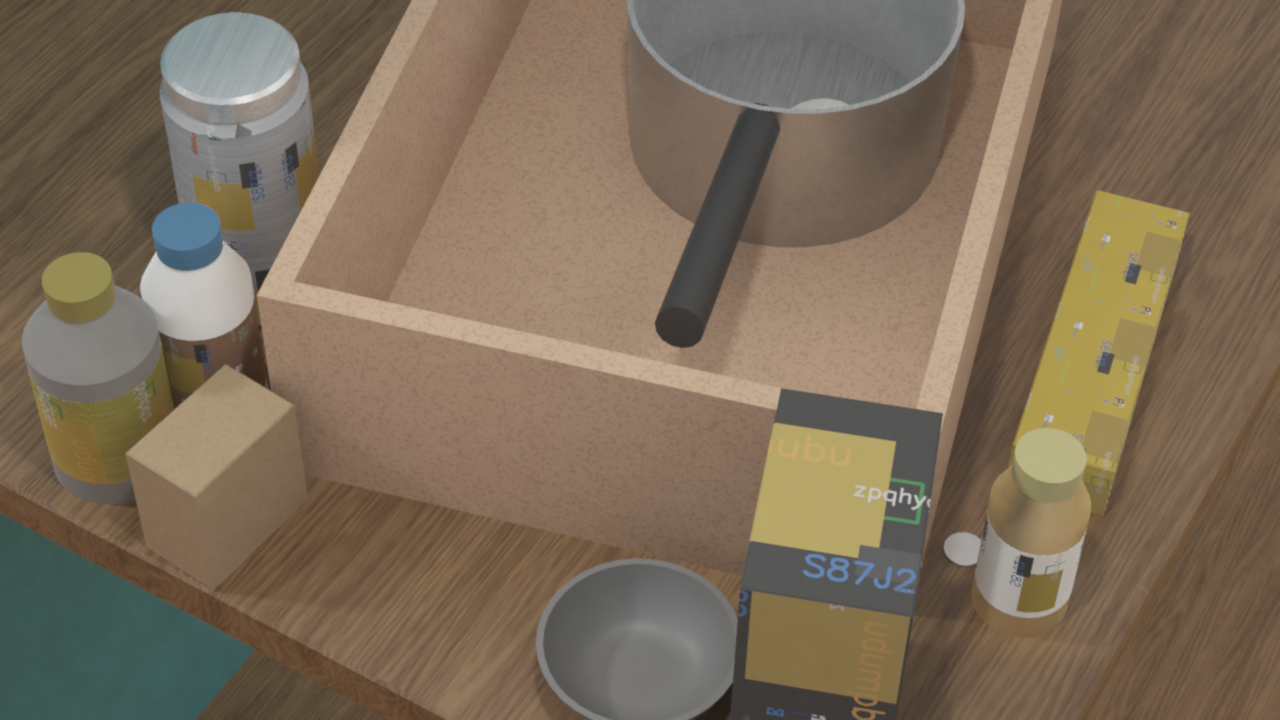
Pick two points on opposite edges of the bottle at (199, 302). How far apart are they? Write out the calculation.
Physical size ≈ 8.1 cm
Edge pixels: (177, 204), (215, 372)
Size in pixels = √((215 - 177)² + (372 - 204)²) = 172 px
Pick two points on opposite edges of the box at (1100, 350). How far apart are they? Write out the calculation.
Physical size ≈ 4.8 cm
Edge pixels: (1048, 336), (1146, 364)
Size in pixels = √((1146 - 1048)² + (364 - 336)²) = 102 px
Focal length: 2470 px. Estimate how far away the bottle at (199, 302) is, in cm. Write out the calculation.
Depth = focal length · physical size / size in pixels = 2470 · 8.1 / 172 = 116.3 cm
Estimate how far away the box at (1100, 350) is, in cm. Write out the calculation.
Depth = focal length · physical size / size in pixels = 2470 · 4.8 / 102 = 116.2 cm
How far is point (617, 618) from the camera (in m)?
1.096
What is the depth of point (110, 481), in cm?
113.1
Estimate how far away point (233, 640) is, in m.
2.021
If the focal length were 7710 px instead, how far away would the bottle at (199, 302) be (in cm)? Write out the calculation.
Depth = focal length · physical size / size in pixels = 7710 · 8.1 / 172 = 363.1 cm
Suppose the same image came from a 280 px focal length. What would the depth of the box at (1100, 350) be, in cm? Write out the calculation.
Depth = focal length · physical size / size in pixels = 280 · 4.8 / 102 = 13.2 cm
